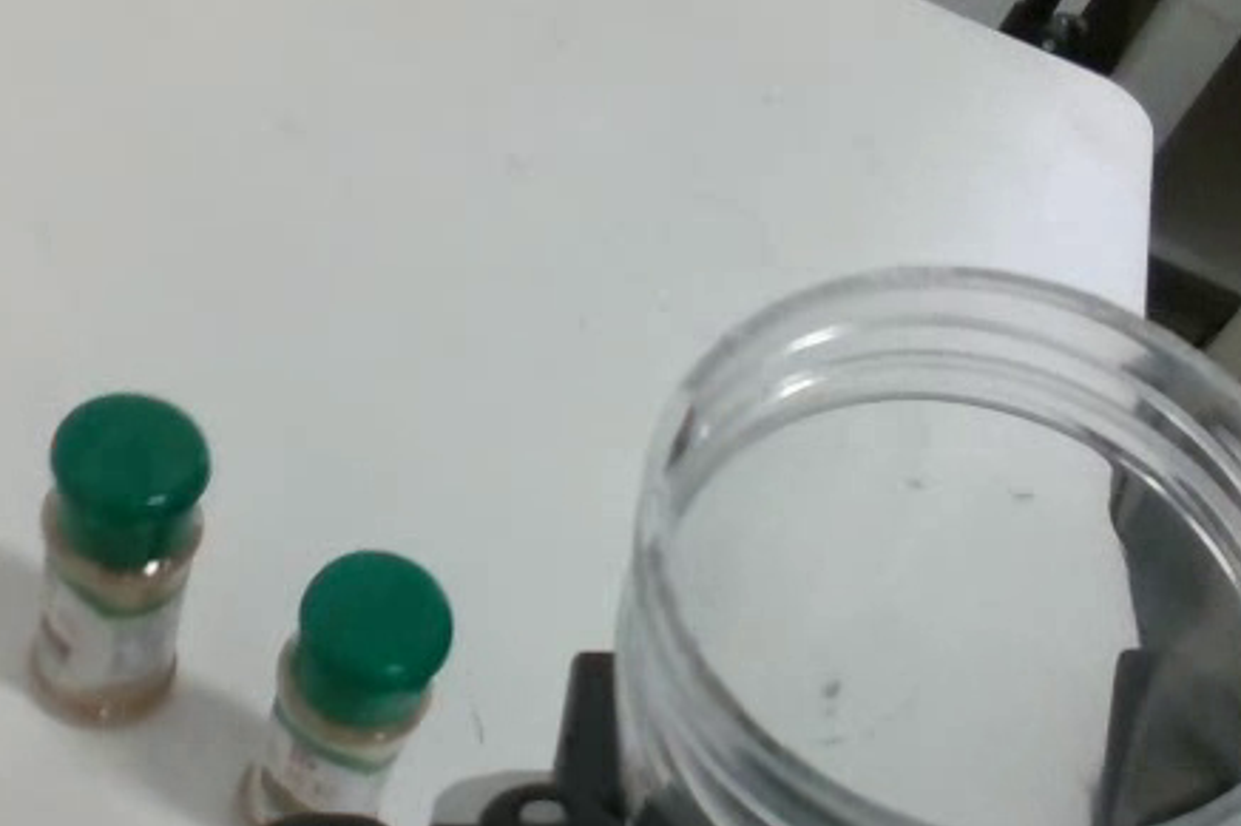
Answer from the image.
Any idea how wide the jar @ x=132, y=461 is (mm)?

About 34 mm.

what depth is the jar @ x=132, y=461 at
Report lengths in mm.

About 403 mm.

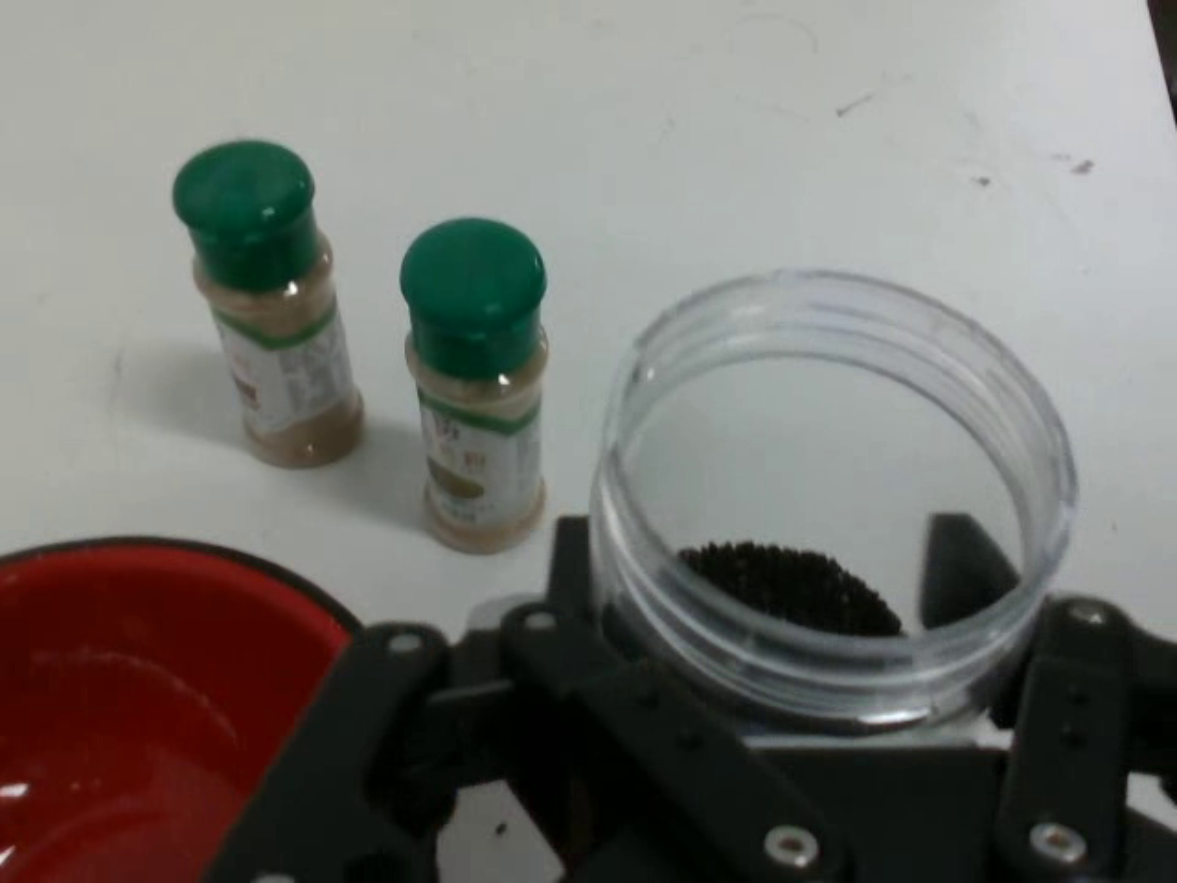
what depth is the red bowl @ x=160, y=663 at
Report lengths in mm.

About 279 mm.

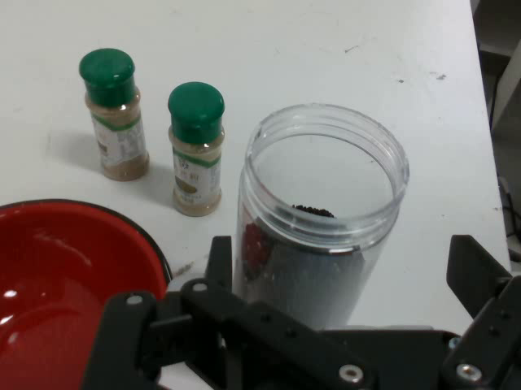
what depth is the red bowl @ x=71, y=253 at
Report lengths in mm.

About 318 mm.

